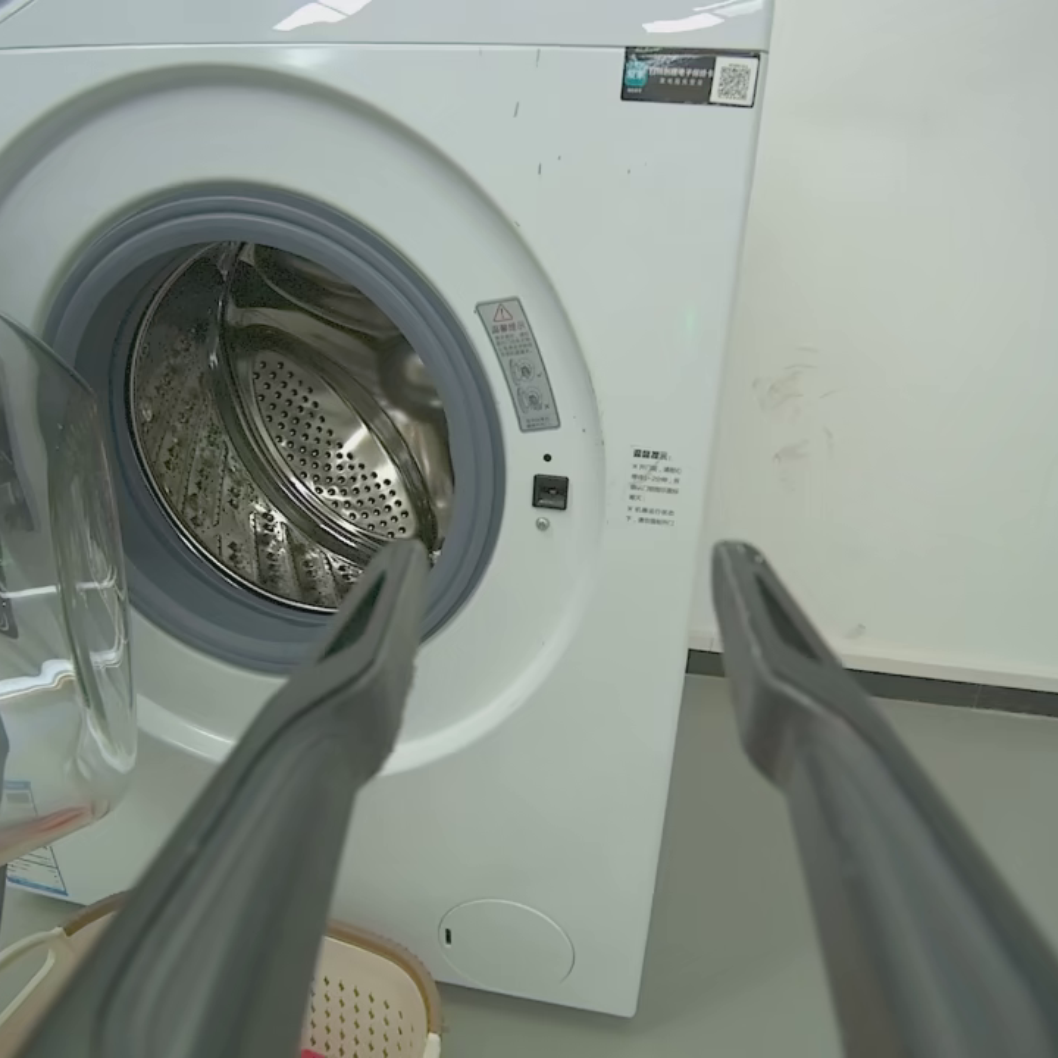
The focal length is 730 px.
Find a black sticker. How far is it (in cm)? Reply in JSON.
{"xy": [689, 75], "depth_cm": 36.4}
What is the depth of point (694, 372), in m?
0.409
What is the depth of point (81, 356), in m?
0.498
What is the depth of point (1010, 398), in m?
0.944
